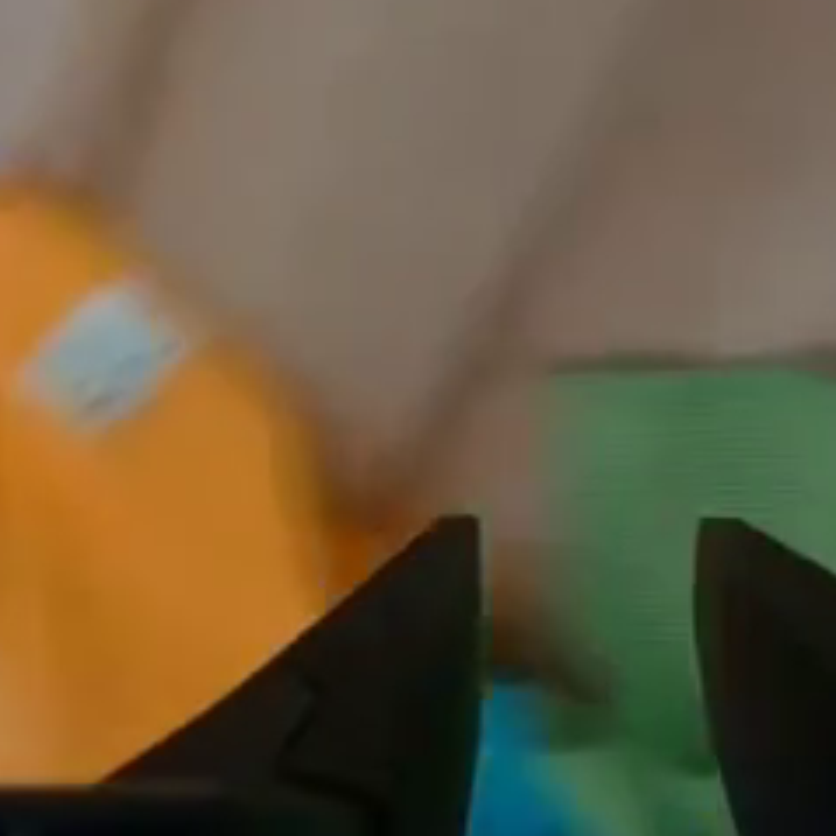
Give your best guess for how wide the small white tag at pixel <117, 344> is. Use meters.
Around 0.03 m, I'd say.
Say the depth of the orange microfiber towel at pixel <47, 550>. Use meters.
Roughly 0.22 m from the viewpoint.
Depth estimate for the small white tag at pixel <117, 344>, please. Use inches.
It's roughly 9 in from the lens.
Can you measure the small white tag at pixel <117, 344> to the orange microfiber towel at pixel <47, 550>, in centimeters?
Estimated: 4 cm.
